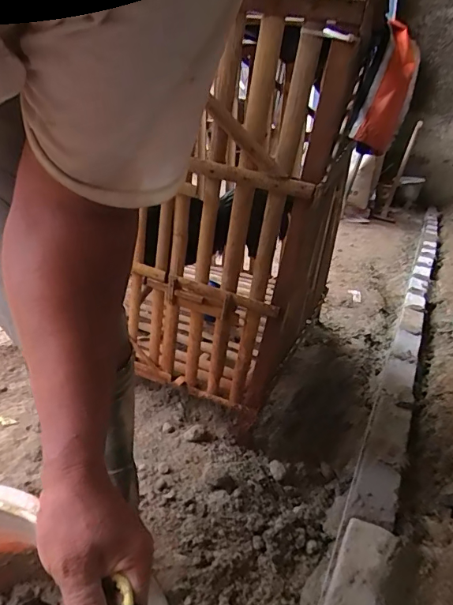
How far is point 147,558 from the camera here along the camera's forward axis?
1.044ft

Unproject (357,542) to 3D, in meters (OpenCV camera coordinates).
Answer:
(0.200, 0.368, 0.675)

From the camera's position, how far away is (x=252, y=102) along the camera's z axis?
59.4 centimetres

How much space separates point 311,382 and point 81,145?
1.09m

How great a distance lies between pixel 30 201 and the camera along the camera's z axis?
1.157ft

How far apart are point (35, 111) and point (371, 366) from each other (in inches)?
49.39

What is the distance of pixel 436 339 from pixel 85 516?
1.50m

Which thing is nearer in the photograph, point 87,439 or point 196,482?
point 87,439

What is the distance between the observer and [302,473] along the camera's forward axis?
928 millimetres

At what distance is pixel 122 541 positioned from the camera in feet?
1.02

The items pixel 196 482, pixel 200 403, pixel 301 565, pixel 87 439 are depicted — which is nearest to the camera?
pixel 87 439

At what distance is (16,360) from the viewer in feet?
3.42

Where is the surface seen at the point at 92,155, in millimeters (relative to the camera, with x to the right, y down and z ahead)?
(-88, -97, 291)

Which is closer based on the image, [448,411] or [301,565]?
[301,565]

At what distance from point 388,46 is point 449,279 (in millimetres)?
1565

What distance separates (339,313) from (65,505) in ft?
4.62

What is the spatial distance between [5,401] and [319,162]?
77.7 centimetres

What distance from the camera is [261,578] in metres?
0.67

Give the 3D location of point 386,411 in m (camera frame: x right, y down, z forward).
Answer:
(0.379, 0.257, 1.046)

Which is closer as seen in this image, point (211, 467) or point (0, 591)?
point (0, 591)

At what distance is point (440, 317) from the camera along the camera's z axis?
5.443 feet

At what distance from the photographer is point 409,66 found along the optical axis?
2.480 ft

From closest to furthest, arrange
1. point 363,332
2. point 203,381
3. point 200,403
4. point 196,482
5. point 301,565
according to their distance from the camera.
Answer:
1. point 301,565
2. point 196,482
3. point 203,381
4. point 200,403
5. point 363,332
